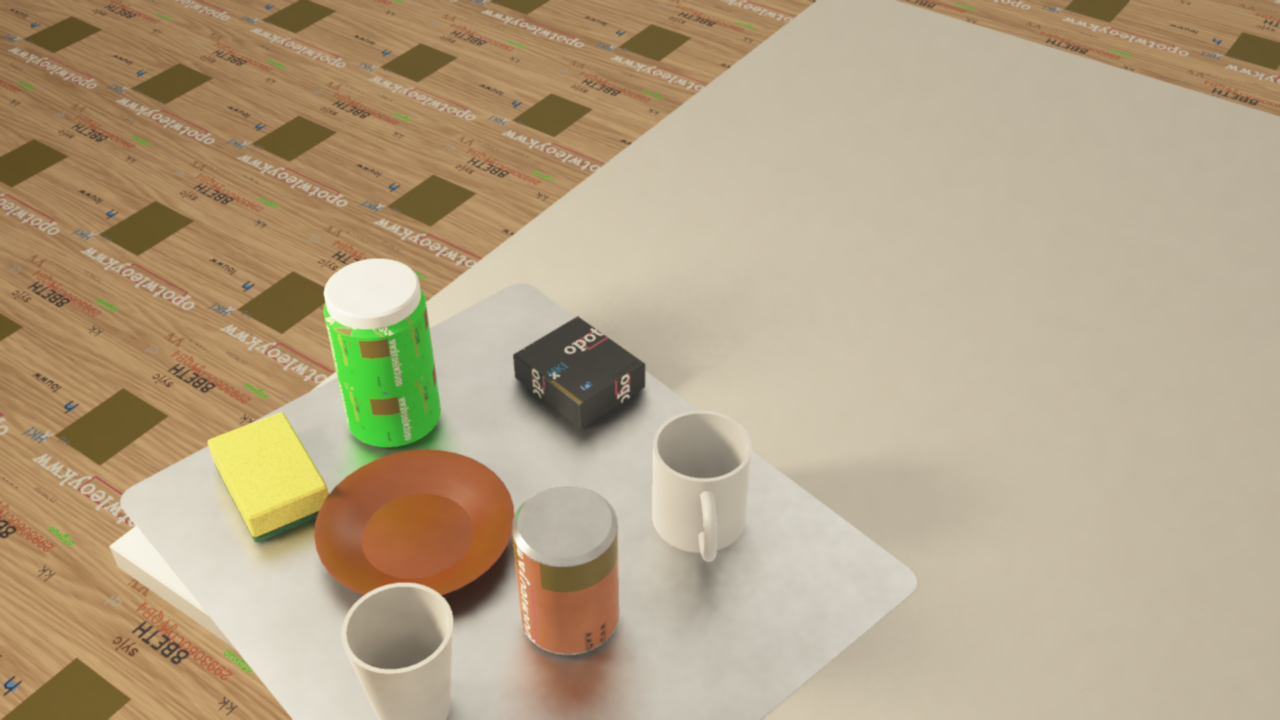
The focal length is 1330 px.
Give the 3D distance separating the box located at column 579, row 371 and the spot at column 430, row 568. 228 mm
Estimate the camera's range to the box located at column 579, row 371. 1160 mm
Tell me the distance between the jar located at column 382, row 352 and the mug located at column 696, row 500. 276 mm
